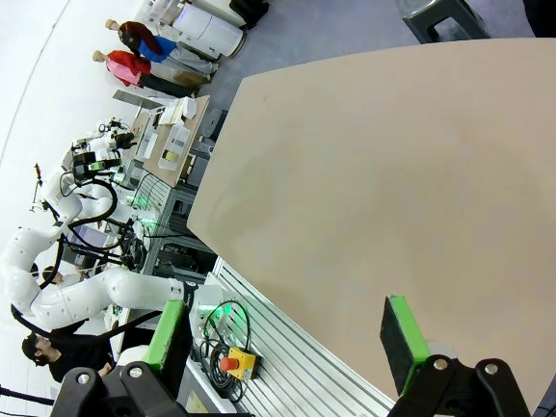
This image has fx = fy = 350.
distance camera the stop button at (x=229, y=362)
87.6 cm
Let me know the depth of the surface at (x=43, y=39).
380.9 cm
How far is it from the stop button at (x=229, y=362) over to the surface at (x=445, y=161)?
73.3 cm
